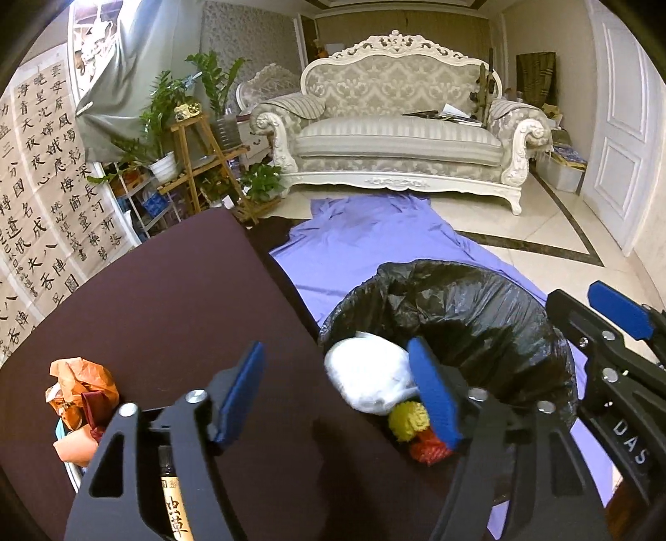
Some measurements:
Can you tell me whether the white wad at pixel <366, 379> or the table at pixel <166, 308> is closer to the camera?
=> The white wad
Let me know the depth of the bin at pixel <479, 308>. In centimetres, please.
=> 26.8 cm
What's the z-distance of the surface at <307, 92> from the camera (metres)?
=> 1.807 m
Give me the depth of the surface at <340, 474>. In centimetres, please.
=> 9.7 cm
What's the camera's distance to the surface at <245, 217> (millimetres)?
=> 1514 mm
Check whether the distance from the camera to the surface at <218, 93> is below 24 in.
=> No
